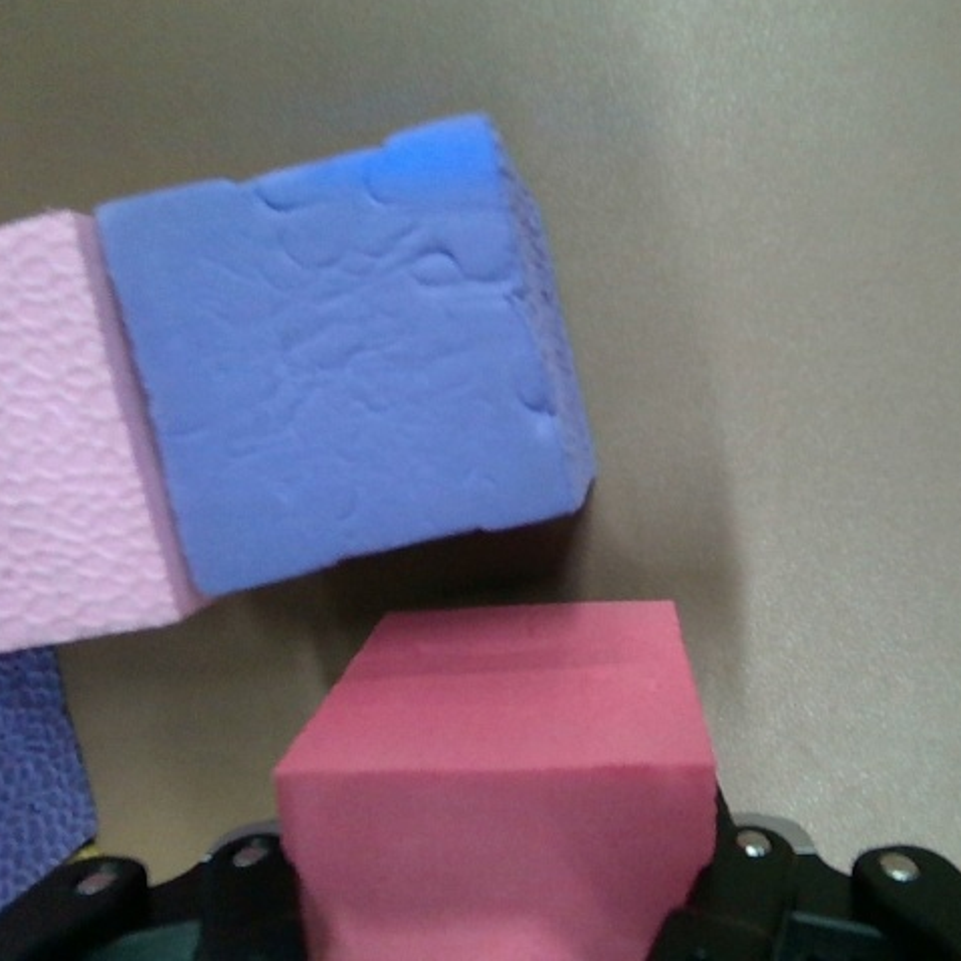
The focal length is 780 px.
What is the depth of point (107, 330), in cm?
11.3
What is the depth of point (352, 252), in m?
0.112
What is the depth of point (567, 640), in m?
0.138
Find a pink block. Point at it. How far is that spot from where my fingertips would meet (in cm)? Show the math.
Where the fingertips would meet: at (526, 765), depth ≈ 16.4 cm
Pink block: at (499, 785), depth ≈ 9.9 cm
Forward = object depth − fingertip depth = 9.9 − 16.4 = -6.5 cm
Right of the fingertips ≈ 0.1 cm
Down from the fingertips ≈ -2.1 cm
Total distance = √(forward² + right² + down²) = √((-6.5)² + 0.1² + (-2.1)²) = 6.8 cm
